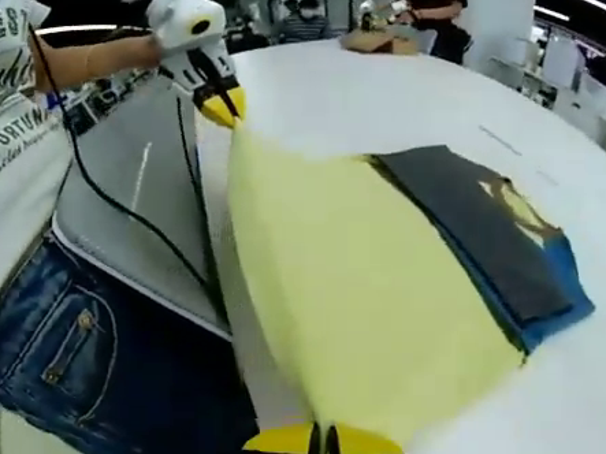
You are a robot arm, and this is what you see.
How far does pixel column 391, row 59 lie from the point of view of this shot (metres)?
Approximately 1.029 m
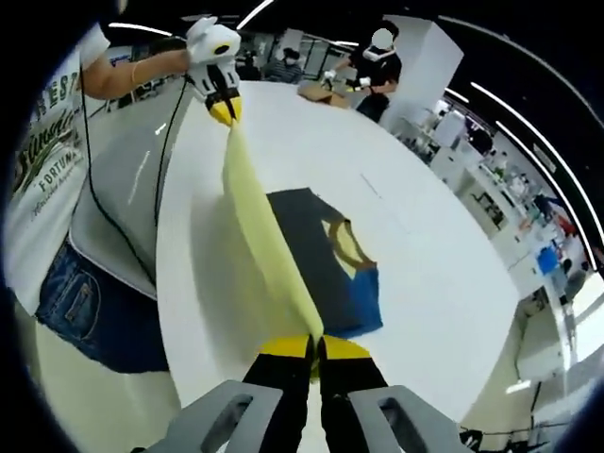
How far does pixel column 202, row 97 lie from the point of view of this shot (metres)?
Approximately 0.208 m
